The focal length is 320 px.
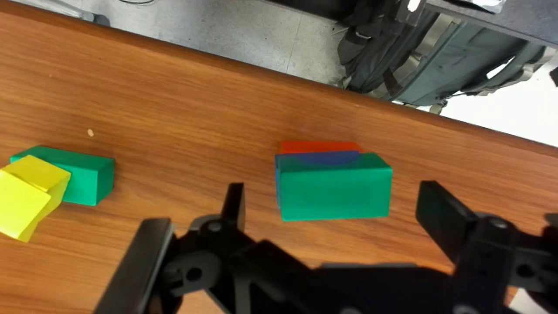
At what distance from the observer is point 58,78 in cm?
24.3

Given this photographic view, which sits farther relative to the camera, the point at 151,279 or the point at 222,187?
the point at 222,187

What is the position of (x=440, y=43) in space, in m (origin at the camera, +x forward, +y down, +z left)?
(0.646, -0.231, -0.323)

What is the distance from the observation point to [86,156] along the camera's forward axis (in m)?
0.249

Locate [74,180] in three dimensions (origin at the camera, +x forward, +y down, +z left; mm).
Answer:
(228, 16, 146)

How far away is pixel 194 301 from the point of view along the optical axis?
30.0 cm

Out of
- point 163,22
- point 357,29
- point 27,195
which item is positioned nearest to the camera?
point 27,195

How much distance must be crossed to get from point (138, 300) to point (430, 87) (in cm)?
100.4

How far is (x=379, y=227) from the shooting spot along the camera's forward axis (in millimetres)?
289

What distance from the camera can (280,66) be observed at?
103.8cm

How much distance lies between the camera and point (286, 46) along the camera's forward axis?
1020mm

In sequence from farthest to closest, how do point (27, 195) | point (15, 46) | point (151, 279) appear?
point (15, 46) > point (27, 195) > point (151, 279)

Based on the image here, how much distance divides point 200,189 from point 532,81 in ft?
4.129

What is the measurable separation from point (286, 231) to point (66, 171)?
6.95 inches

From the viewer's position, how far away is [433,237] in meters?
0.146

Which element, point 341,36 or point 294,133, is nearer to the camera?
point 294,133

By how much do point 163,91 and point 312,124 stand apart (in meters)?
0.122

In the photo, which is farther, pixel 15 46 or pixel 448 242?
pixel 15 46

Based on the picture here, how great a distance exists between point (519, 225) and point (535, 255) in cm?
25.4

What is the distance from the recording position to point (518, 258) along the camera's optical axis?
0.112m

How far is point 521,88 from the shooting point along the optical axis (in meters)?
1.088

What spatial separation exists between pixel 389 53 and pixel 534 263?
27.71 inches

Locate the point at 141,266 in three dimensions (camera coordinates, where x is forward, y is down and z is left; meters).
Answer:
(0.092, 0.031, 0.040)
